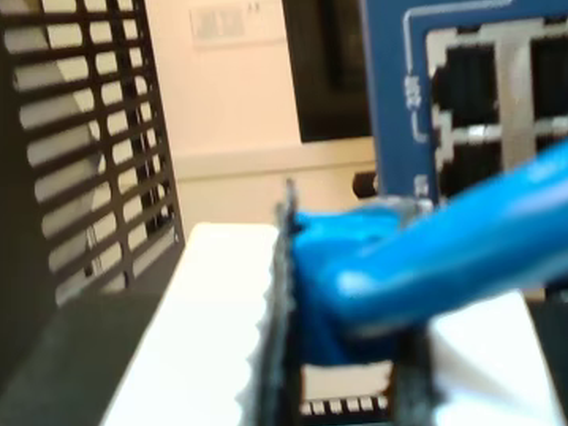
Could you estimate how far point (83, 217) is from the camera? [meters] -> 0.432
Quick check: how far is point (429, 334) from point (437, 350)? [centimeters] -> 0.3
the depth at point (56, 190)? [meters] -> 0.407
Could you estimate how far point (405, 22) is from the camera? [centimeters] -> 14.5
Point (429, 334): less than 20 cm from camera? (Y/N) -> Y
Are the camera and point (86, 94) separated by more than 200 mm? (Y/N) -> Y
